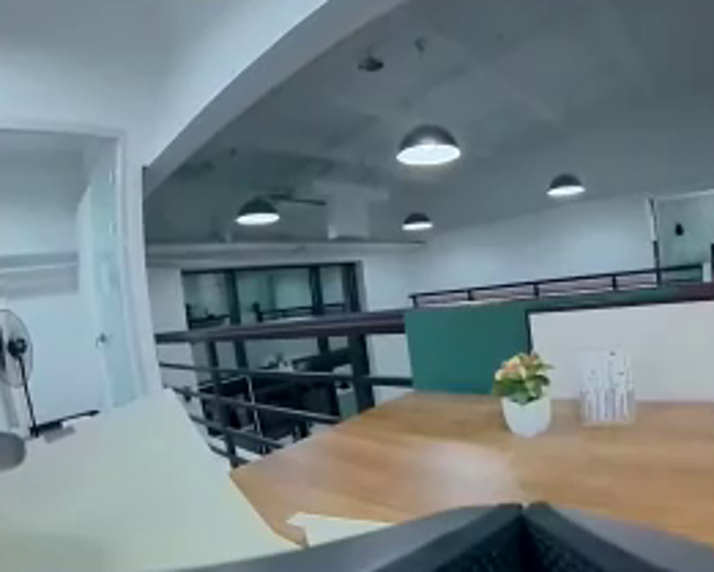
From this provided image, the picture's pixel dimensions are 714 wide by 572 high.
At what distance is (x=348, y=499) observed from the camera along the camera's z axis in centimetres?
59.6

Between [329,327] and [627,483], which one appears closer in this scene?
[627,483]

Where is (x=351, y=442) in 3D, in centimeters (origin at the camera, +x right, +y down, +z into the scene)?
(-2.3, 31.4, 84.3)

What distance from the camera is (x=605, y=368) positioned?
622 millimetres

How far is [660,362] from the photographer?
62.7 cm

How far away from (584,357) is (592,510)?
0.330 meters

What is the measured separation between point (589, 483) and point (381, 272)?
6.156m

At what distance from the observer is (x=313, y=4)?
153.6 cm

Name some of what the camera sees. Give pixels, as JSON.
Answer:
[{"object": "folder", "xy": [110, 488]}]

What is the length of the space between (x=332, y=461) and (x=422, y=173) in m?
5.665

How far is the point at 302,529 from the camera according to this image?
53.8 centimetres

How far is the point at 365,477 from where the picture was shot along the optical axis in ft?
2.163

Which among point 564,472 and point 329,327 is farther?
point 329,327

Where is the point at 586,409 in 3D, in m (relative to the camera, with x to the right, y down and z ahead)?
(0.392, 0.224, 0.633)

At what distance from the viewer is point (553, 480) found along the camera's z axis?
0.488 m

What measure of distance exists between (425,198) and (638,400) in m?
5.654

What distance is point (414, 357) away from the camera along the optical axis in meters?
1.192

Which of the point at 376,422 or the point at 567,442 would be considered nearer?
the point at 567,442
